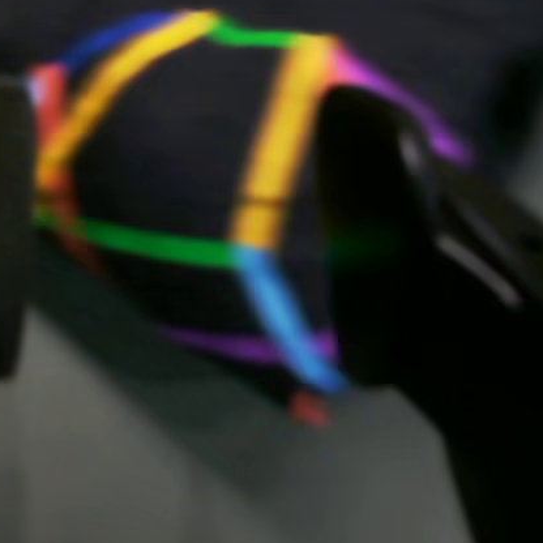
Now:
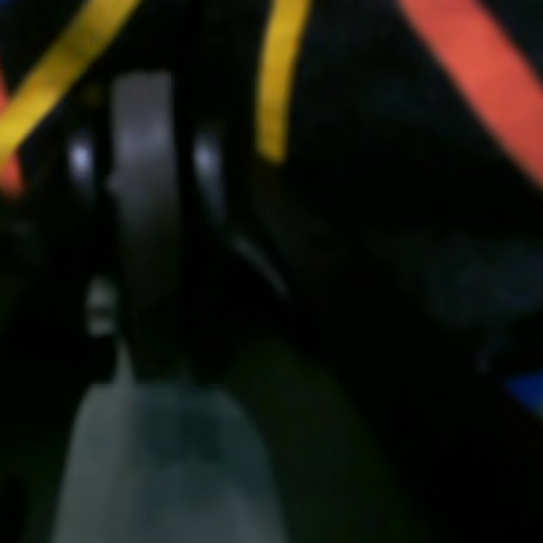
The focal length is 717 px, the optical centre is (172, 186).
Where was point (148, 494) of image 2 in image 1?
[115, 493]
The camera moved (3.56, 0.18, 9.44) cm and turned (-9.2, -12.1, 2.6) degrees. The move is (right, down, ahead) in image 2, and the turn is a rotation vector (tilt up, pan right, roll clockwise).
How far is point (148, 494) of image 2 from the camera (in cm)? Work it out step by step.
In image 1: (115, 493)
Lens distortion: small
Without the rotation = (115, 493) rotated by (9.2, 12.1, -2.6) degrees = (277, 365)
Shift in x = 277 - 148 = 129 px
Pixels from centre = 277 - 172 = 105 px
Depth = (focal length · move right - pixels from centre · move ahead) / shift = (717 · 3.56 - 105 · 9.44) / 129 = (2552.52 - 991.2) / 129 = 1561.32 / 129 = 12.1 cm
